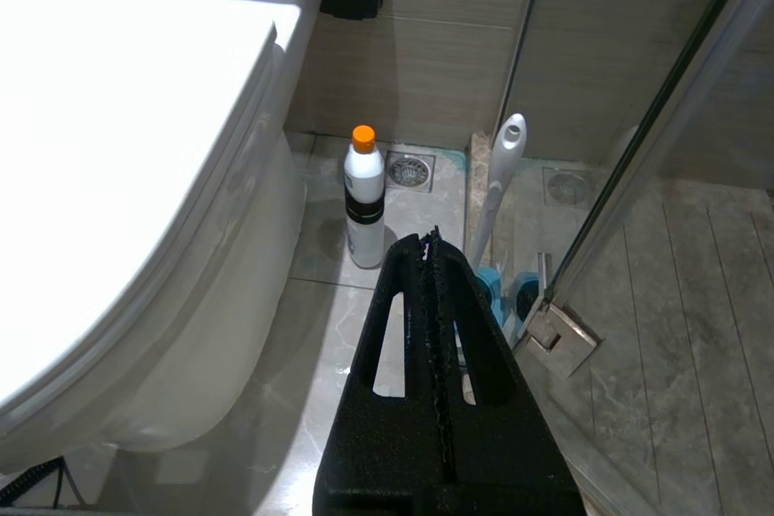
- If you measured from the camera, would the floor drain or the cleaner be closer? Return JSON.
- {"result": "cleaner"}
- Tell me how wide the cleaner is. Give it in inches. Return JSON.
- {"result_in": 2.4}
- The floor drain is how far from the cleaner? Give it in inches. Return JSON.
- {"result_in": 12.4}
